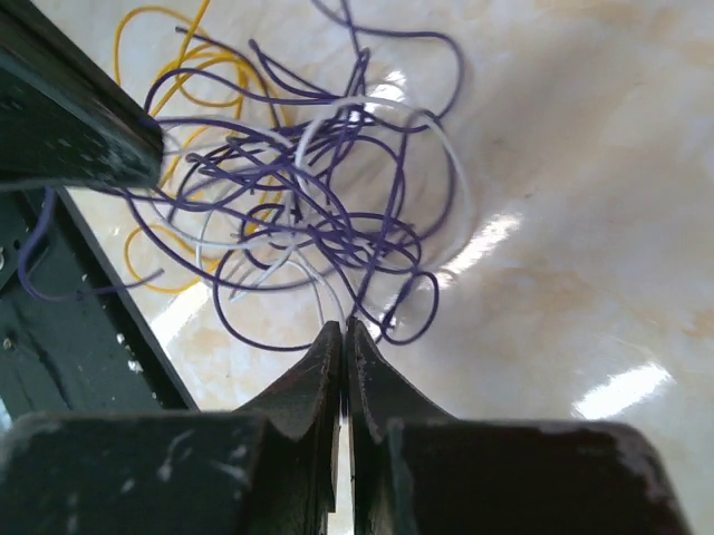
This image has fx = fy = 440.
**How far from the camera would you say the spot at pixel (221, 42) is, in inches?**
~8.4 inches

**Determine the distance from the spot at pixel (488, 264) to the spot at pixel (116, 20). Use inches.**
~9.4 inches

**Range to the spot at pixel (116, 20), in inches?**
~9.4 inches

**What's the distance to the spot at pixel (488, 264) from the camera position, in inches?**
~6.8 inches

**How far back from the lens is the spot at pixel (167, 58), in inches?**
~8.9 inches

